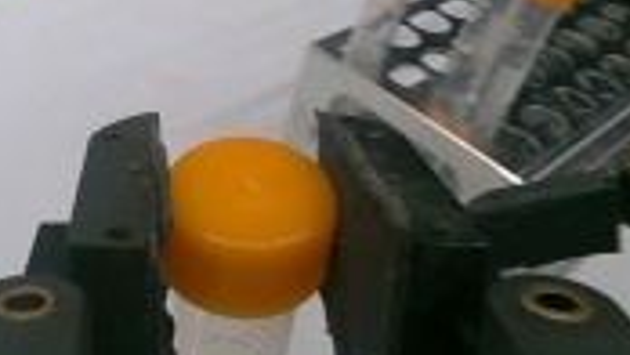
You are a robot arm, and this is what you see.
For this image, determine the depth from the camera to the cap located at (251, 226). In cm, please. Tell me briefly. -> The depth of the cap located at (251, 226) is 9.5 centimetres.
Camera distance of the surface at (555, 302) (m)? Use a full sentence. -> The range from the camera to the surface at (555, 302) is 0.079 metres.
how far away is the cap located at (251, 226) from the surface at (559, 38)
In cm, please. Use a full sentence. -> The distance separating the surface at (559, 38) and the cap located at (251, 226) is roughly 31.4 centimetres.
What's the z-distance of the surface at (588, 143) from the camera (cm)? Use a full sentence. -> The estimated depth of the surface at (588, 143) from the camera is 32.9 centimetres.
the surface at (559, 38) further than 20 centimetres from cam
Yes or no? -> Yes.
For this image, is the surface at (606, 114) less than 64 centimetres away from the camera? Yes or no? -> Yes.
